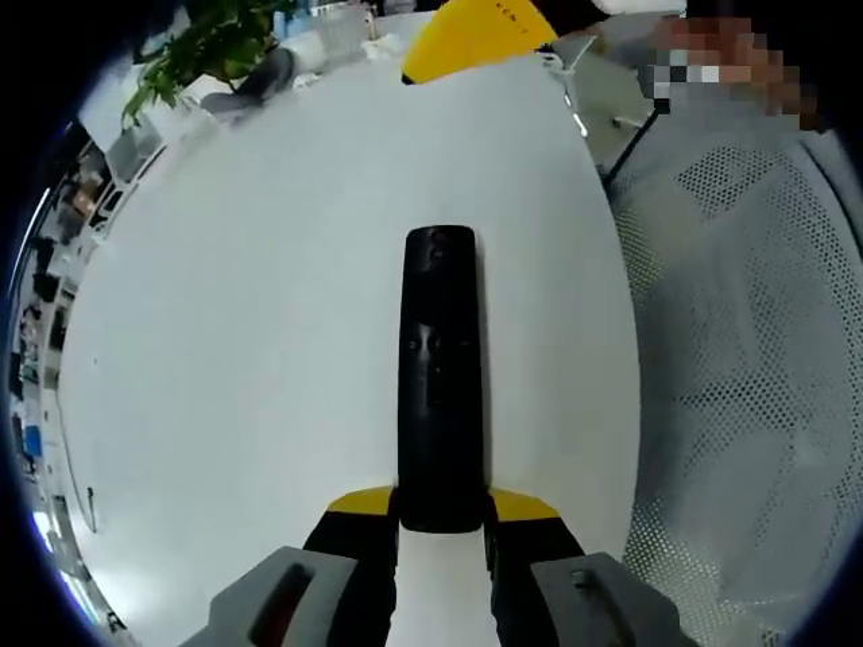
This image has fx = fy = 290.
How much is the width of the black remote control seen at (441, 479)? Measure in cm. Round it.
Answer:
3
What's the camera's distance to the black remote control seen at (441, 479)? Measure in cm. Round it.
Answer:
10
